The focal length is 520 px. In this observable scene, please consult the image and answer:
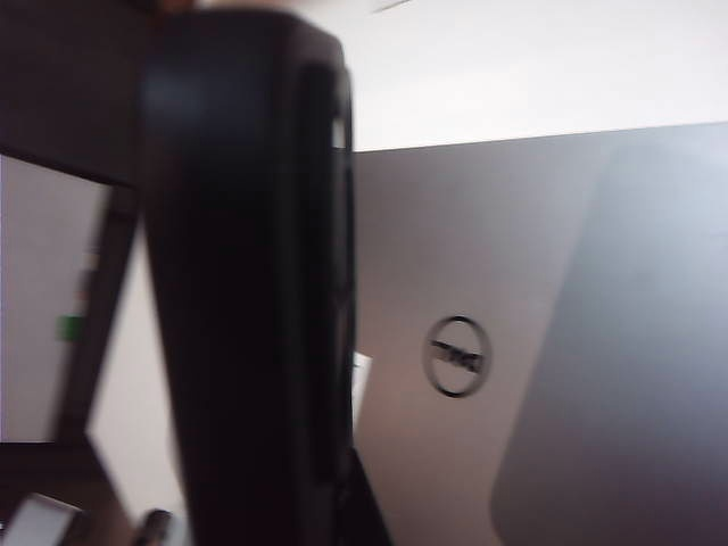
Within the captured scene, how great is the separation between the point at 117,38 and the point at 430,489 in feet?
8.808

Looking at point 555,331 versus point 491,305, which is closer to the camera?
point 555,331

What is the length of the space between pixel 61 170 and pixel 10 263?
19.32 inches

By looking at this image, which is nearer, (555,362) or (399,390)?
(555,362)

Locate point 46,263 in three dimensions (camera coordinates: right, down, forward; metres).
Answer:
(-1.254, -0.031, 2.009)

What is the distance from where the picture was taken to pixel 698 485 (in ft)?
0.562

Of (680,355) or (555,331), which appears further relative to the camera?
(555,331)

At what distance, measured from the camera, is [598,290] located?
21.3 centimetres

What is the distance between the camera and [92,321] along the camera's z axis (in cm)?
217.1

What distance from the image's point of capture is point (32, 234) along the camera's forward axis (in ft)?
6.455

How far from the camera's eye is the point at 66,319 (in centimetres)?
208.4

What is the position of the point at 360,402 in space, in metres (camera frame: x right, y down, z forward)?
(-0.006, 0.078, 0.310)

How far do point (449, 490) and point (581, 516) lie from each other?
66 millimetres

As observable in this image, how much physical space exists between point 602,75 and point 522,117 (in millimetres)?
45

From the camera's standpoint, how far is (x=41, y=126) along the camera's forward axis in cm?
217.5

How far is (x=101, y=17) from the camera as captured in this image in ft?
7.561

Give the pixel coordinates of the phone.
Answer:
(245,286)

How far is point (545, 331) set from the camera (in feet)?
0.746
